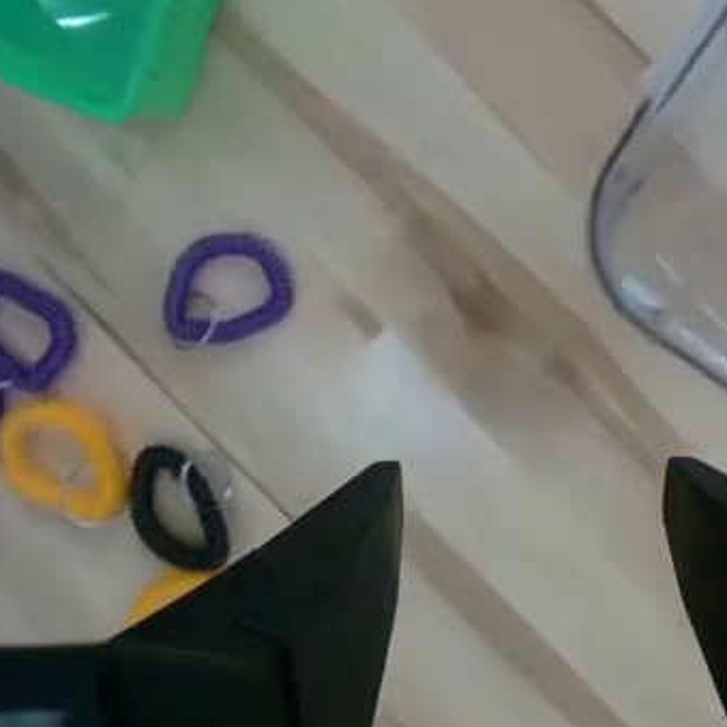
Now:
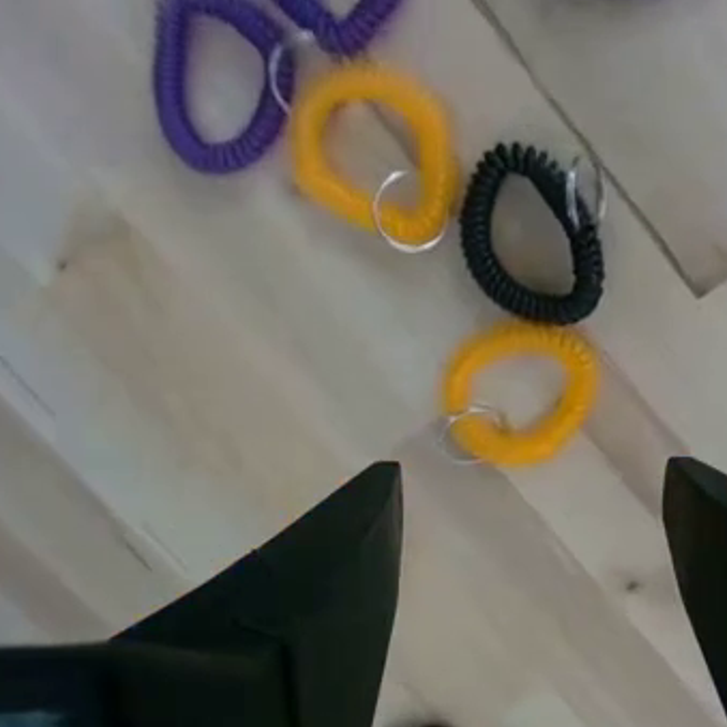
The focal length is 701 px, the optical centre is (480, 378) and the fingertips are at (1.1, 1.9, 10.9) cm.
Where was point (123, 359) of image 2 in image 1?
out of view
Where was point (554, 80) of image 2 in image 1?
[184, 401]
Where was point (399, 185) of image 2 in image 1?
[80, 480]
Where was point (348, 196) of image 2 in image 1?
[46, 488]
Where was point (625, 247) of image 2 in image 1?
[251, 513]
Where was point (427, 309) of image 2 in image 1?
[114, 564]
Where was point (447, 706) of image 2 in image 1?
out of view
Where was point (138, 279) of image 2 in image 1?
out of view
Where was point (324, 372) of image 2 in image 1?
[41, 615]
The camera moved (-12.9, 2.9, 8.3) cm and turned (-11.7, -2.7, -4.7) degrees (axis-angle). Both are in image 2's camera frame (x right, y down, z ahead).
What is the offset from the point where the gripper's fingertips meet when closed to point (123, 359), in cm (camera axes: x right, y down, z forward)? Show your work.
Match in image 1: out of view, so can't triangulate
Depth by eye ≈ 25.1 cm
Right of the camera = (x − centre x) × depth ÷ focal length = (123 − 480) × 25.1 ÷ 701 = -12.8 cm
Down from the camera = (y − centre y) × depth ÷ focal length = (359 − 378) × 25.1 ÷ 701 = -0.7 cm
Offset = (right, down, depth) − fingertips = (-12.8, -0.7, 25.1) − (1.1, 1.9, 10.9) = (-13.9, -2.6, 14.2) cm
Between the fingers? no
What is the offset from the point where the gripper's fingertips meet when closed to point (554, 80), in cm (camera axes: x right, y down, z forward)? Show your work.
Match in image 1: (184, 401)
Lens distortion: small
With the camera's turn undone = (184, 401) rotated by (11.7, 2.7, 4.7) degrees = (222, 235)
Disparity in x = 222 − 554 = -332 px
Pixels from centre = 222 − 480 = -258 px
Depth = (focal length × move right − pixels from centre × move ahead) ÷ disparity = (701 × (-12.9) − (-258) × 8.3) ÷ (-332) = (-9042.9 − (-2141.4)) ÷ (-332) = -6901.5 ÷ (-332) = 20.8 cm
Right of the camera = (x − centre x) × depth ÷ focal length = (554 − 480) × 20.8 ÷ 701 = 2.2 cm
Down from the camera = (y − centre y) × depth ÷ focal length = (80 − 378) × 20.8 ÷ 701 = -8.8 cm
Offset = (right, down, depth) − fingertips = (2.2, -8.8, 20.8) − (1.1, 1.9, 10.9) = (1.1, -10.7, 9.9) cm
Between the fingers? no
